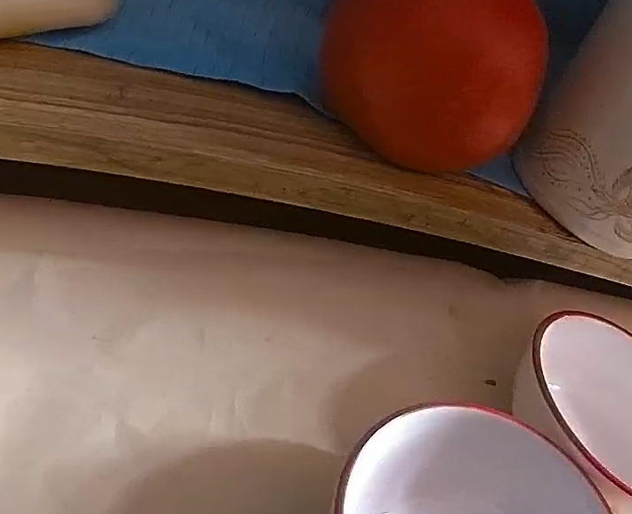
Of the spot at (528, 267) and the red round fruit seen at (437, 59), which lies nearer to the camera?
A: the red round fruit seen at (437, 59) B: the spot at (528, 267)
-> A
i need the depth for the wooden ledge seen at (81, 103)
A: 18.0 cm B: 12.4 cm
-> A
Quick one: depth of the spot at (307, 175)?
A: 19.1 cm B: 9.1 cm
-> A
